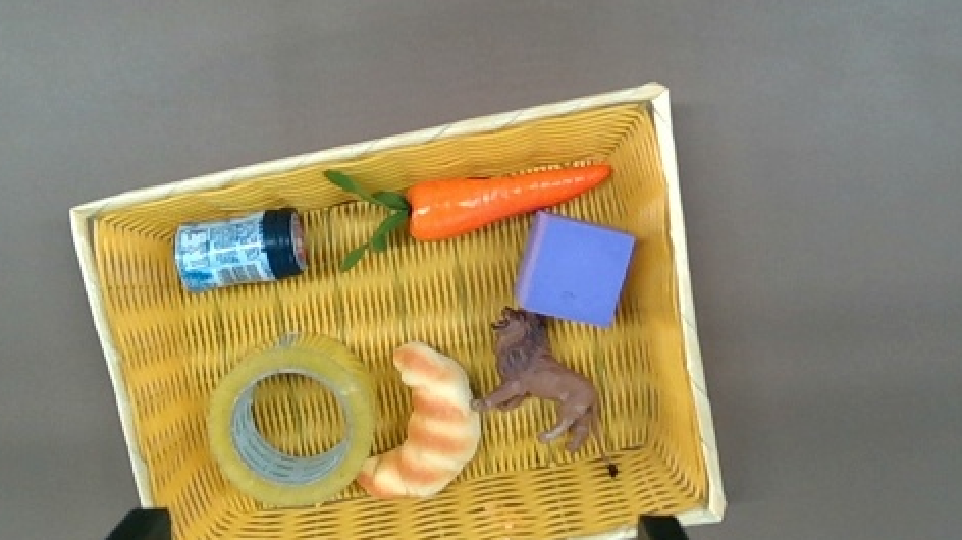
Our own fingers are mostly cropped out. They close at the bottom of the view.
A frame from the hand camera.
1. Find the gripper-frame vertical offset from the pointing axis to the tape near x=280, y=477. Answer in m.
Down: 0.141 m
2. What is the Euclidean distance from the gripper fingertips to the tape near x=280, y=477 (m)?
Around 0.403 m
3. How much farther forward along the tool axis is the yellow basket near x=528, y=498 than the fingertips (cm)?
Around 37.7 cm
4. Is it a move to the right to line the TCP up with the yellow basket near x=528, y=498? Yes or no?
Yes
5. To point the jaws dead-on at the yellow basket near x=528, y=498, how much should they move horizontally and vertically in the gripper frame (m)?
Right: 0.060 m, then down: 0.164 m
